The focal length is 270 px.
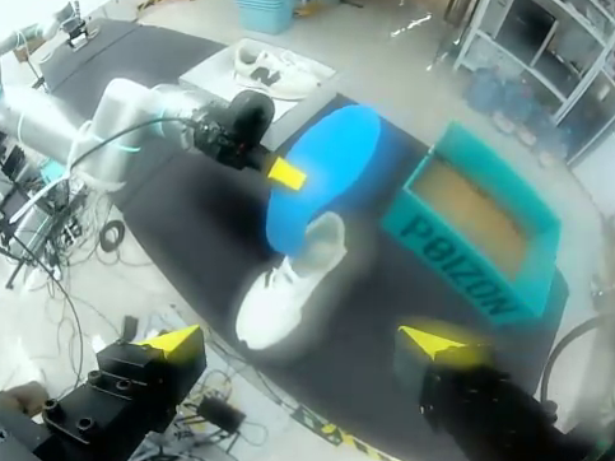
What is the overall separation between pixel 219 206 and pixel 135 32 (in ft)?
4.591

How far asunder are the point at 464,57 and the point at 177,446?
144.56 inches

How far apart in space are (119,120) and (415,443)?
82.6cm

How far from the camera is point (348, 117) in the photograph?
0.970ft

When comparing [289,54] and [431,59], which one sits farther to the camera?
[431,59]

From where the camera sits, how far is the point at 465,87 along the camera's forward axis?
80.18 inches

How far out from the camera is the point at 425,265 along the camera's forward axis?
1.849 ft

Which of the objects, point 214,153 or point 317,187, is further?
point 214,153

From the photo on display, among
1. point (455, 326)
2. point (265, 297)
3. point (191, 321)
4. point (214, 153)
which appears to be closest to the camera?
point (214, 153)

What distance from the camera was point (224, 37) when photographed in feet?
7.172

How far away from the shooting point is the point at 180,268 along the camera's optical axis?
540mm

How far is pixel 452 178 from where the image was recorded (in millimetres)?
646

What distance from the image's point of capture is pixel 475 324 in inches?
20.30

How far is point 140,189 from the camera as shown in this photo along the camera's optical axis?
609 mm

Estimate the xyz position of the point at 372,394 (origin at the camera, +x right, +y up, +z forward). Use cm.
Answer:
(13.3, -33.1, 46.1)

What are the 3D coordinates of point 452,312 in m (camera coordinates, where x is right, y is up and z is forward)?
(0.329, -0.185, 0.526)

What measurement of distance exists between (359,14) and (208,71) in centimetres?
302.6

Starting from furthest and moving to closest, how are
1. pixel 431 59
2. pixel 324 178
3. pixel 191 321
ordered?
pixel 431 59, pixel 191 321, pixel 324 178

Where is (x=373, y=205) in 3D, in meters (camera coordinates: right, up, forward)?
(0.154, 0.058, 0.612)

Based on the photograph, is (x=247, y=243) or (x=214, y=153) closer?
(x=214, y=153)

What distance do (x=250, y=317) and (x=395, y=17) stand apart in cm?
386.7

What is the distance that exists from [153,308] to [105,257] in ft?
1.621

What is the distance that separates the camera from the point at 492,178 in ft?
1.870
